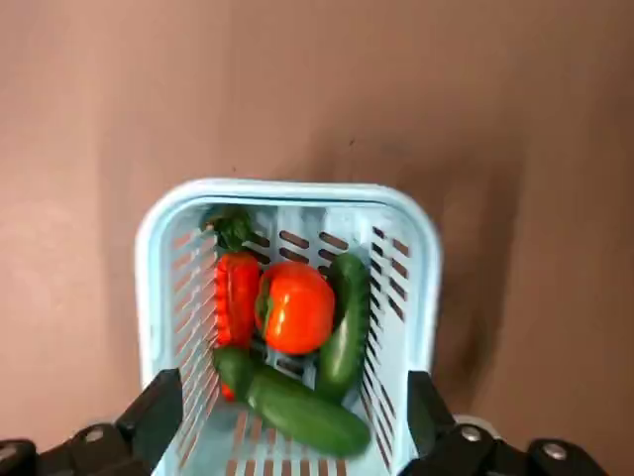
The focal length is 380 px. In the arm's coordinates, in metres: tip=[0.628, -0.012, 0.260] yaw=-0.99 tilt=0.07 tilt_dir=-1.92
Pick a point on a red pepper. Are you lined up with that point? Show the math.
Red pepper: at (236, 268)
Spot straight below the gripper: (300, 250)
Gap right in the image ≈ -0.062 m
Gap up in the image ≈ -0.010 m
Image right, in the arm's axes = (cos(yaw), sin(yaw)) = (cos(-0.99), sin(-0.99)) = (0.549, -0.836)
Image up, in the arm's axes = (-sin(yaw), cos(yaw)) = (0.836, 0.549)
Move = gap right * image right + gap up * image up = -0.062 * (0.549, -0.836) + (-0.010) * (0.836, 0.549) = (-0.042, 0.046) m
New position = tip + move = (0.628, -0.012) + (-0.042, 0.046) = (0.586, 0.034) m
Length of the move = sqrt((-0.042)^2 + 0.046^2) = 0.062 m
Lined up (within 0.02 m)? 0.062 >= 0.02, so no
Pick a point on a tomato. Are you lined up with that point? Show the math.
Tomato: at (295, 297)
Spot straight below the gripper: (300, 250)
Gap right in the image ≈ -0.004 m
Gap up in the image ≈ -0.031 m
Image right, in the arm's axes = (cos(yaw), sin(yaw)) = (cos(-0.99), sin(-0.99)) = (0.549, -0.836)
Image up, in the arm's axes = (-sin(yaw), cos(yaw)) = (0.836, 0.549)
Move = gap right * image right + gap up * image up = -0.004 * (0.549, -0.836) + (-0.031) * (0.836, 0.549) = (-0.028, -0.014) m
New position = tip + move = (0.628, -0.012) + (-0.028, -0.014) = (0.600, -0.026) m
Length of the move = sqrt((-0.028)^2 + (-0.014)^2) = 0.031 m
Lined up (within 0.02 m)? 0.031 >= 0.02, so no
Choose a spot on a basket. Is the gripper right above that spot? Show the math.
Basket: at (307, 222)
Spot straight below the gripper: (300, 250)
Gap right in the image ≈ 0.007 m
Gap up in the image ≈ 0.029 m
Image right, in the arm's axes = (cos(yaw), sin(yaw)) = (cos(-0.99), sin(-0.99)) = (0.549, -0.836)
Image up, in the arm's axes = (-sin(yaw), cos(yaw)) = (0.836, 0.549)
Move = gap right * image right + gap up * image up = 0.007 * (0.549, -0.836) + 0.029 * (0.836, 0.549) = (0.028, 0.010) m
New position = tip + move = (0.628, -0.012) + (0.028, 0.010) = (0.656, -0.002) m
Length of the move = sqrt(0.028^2 + 0.010^2) = 0.030 m
Lined up (within 0.02 m)? 0.030 >= 0.02, so no
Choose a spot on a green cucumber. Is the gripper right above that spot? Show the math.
Green cucumber: at (318, 423)
Spot straight below the gripper: (300, 250)
Gap right in the image ≈ 0.015 m
Gap up in the image ≈ -0.147 m
Image right, in the arm's axes = (cos(yaw), sin(yaw)) = (cos(-0.99), sin(-0.99)) = (0.549, -0.836)
Image up, in the arm's axes = (-sin(yaw), cos(yaw)) = (0.836, 0.549)
Move = gap right * image right + gap up * image up = 0.015 * (0.549, -0.836) + (-0.147) * (0.836, 0.549) = (-0.115, -0.093) m
New position = tip + move = (0.628, -0.012) + (-0.115, -0.093) = (0.513, -0.105) m
Length of the move = sqrt((-0.115)^2 + (-0.093)^2) = 0.148 m
Lined up (within 0.02 m)? 0.148 >= 0.02, so no
